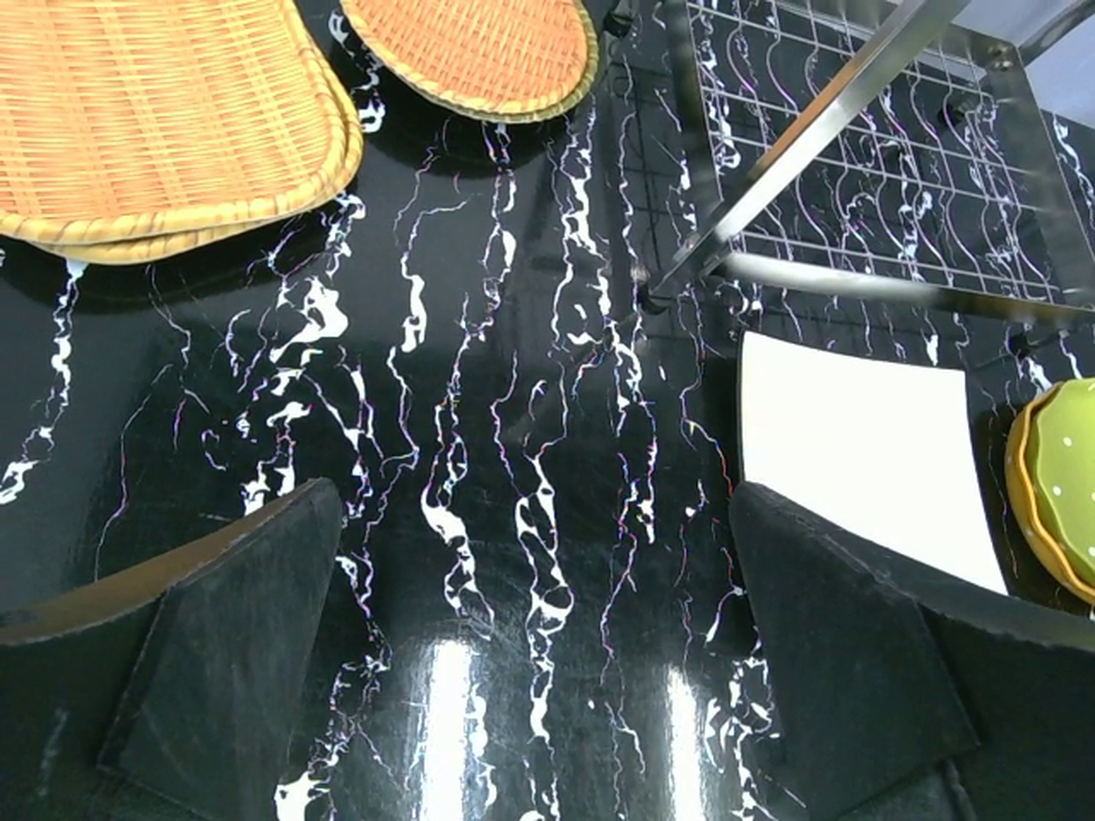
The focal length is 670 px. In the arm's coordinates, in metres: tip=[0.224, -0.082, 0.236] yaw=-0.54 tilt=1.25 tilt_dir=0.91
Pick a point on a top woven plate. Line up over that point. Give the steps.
Top woven plate: pixel (510, 60)
Where the gripper would land: (400, 598)
Offset right in the picture: about 0.040 m
Offset up in the picture: about 0.368 m
Picture right, in the arm's axes = (cos(yaw), sin(yaw)) = (cos(-0.54), sin(-0.54)) = (0.858, -0.514)
Picture up, in the arm's axes = (-sin(yaw), cos(yaw)) = (0.514, 0.858)
Move = offset right * picture right + offset up * picture up = 0.040 * (0.858, -0.514) + 0.368 * (0.514, 0.858) = (0.223, 0.295) m
Target = tip + move = (0.224, -0.082) + (0.223, 0.295) = (0.447, 0.213) m
Length of the move = sqrt(0.223^2 + 0.295^2) = 0.370 m
Lined up already (within 0.02 m)? 0.370 >= 0.02, so no
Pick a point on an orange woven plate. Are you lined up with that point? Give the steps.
Orange woven plate: pixel (149, 248)
Where the gripper would land: (400, 598)
Offset right in the picture: about -0.146 m
Offset up in the picture: about 0.164 m
Picture right, in the arm's axes = (cos(yaw), sin(yaw)) = (cos(-0.54), sin(-0.54)) = (0.858, -0.514)
Picture up, in the arm's axes = (-sin(yaw), cos(yaw)) = (0.514, 0.858)
Move = offset right * picture right + offset up * picture up = -0.146 * (0.858, -0.514) + 0.164 * (0.514, 0.858) = (-0.041, 0.216) m
Target = tip + move = (0.224, -0.082) + (-0.041, 0.216) = (0.183, 0.134) m
Length of the move = sqrt((-0.041)^2 + 0.216^2) = 0.220 m
Lined up (within 0.02 m)? 0.220 >= 0.02, so no
